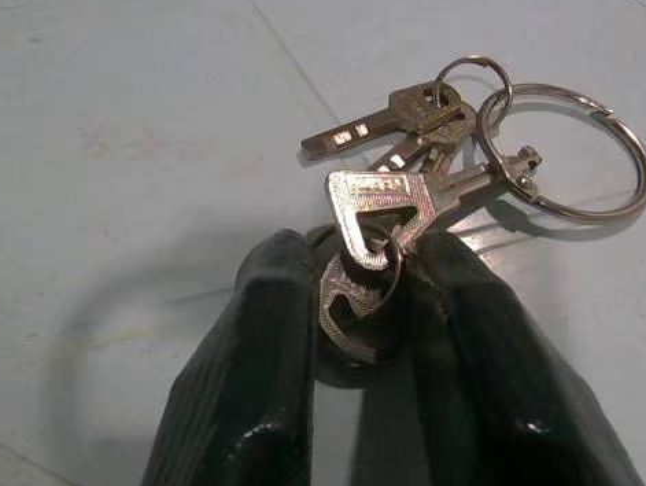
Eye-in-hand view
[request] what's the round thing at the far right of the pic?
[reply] a large metal key ring
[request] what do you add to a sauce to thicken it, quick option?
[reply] a cornstarch slurry
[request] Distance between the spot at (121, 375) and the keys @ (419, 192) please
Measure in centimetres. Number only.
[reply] 7.0
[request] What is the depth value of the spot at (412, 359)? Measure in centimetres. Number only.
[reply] 10.3
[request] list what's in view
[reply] Several metal keys, some metal rings and two dark gripper fingers on a pale surface.
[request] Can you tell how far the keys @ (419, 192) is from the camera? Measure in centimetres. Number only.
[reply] 12.3
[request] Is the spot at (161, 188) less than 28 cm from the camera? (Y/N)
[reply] Y.
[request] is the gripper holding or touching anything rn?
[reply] Its fingers are closed around the head of a metal key, or right up against it.
